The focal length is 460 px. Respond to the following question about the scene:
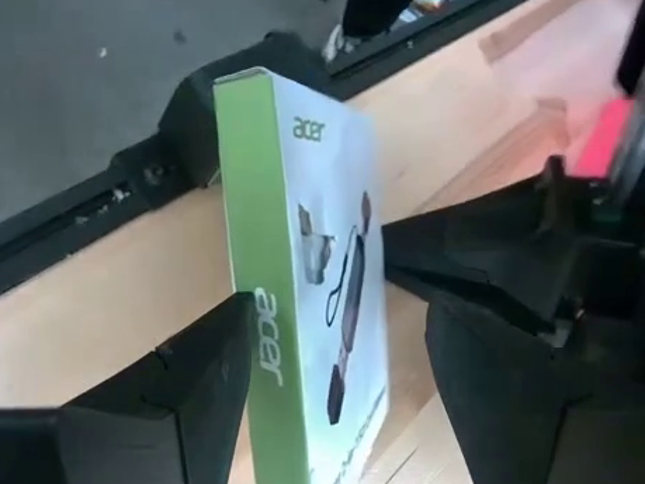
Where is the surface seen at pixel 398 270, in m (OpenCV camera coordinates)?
(0.027, 0.010, 0.169)

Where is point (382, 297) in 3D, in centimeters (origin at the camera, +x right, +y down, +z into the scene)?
(2.2, 2.0, 16.7)

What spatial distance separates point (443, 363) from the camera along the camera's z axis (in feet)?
0.321

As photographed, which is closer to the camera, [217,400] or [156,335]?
[217,400]

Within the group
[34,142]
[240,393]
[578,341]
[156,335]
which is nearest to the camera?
[240,393]

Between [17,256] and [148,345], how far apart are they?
50mm

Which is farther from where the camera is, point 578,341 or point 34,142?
point 34,142

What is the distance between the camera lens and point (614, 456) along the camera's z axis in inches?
2.10

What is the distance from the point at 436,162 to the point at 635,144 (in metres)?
0.131

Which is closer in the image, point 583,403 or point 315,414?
point 583,403

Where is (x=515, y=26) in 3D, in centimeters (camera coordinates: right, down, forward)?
(12.3, -13.8, 29.6)

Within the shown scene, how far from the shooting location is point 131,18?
89.6cm

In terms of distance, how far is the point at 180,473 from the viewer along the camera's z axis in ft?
0.197

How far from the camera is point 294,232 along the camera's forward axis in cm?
10.4

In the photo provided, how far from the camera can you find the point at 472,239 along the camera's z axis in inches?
5.71

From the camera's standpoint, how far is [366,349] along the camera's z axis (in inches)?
5.77

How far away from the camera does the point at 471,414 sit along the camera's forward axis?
86 mm

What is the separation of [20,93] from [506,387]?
0.938 m

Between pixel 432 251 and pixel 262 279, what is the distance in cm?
7.4

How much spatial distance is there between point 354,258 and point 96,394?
9.1 cm

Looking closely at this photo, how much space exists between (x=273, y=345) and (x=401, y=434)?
0.131 m

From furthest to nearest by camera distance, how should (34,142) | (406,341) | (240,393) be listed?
(34,142) → (406,341) → (240,393)

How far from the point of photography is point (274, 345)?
106 millimetres
